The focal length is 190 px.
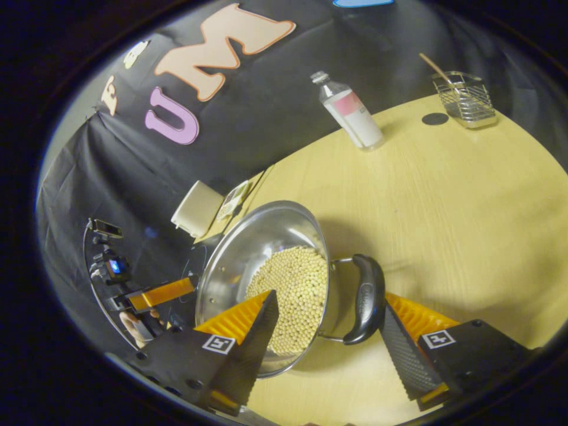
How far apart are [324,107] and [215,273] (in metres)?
0.492

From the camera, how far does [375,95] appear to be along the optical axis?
1.100 feet

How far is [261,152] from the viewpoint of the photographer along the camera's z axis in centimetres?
62.3

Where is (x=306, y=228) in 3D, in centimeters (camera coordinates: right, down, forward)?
(2.9, 2.3, 24.5)

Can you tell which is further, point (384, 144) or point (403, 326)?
point (384, 144)

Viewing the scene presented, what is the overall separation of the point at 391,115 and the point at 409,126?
9.3 centimetres

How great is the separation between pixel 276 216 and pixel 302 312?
0.501ft

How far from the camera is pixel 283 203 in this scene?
25.2cm

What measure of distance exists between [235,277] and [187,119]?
2.051 feet

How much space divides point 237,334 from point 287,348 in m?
0.145

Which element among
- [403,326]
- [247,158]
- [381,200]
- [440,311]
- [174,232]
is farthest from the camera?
[174,232]

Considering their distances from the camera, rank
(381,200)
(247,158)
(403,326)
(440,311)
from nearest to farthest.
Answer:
(403,326) < (440,311) < (381,200) < (247,158)

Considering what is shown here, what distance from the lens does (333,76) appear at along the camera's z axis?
328 mm

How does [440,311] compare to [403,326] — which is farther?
[440,311]

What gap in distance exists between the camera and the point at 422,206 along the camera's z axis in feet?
0.578

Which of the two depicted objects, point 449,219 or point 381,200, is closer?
point 449,219

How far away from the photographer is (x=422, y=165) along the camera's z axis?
0.668ft

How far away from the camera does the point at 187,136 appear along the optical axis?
2.080 feet

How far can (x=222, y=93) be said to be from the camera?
0.441 meters

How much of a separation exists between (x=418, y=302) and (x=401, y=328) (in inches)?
3.32

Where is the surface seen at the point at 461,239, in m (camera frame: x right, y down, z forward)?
(0.167, 0.028, 0.121)

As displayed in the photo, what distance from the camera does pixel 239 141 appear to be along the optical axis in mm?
602

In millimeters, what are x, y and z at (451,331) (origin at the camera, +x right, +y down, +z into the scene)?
(75, 65, 45)
